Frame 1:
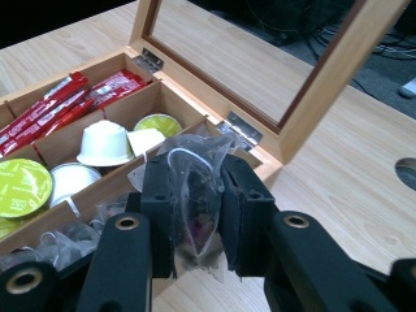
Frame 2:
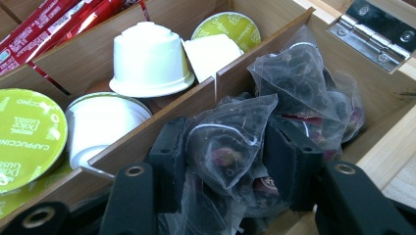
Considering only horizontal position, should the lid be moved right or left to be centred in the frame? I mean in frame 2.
Right.
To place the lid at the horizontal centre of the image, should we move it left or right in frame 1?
Left.
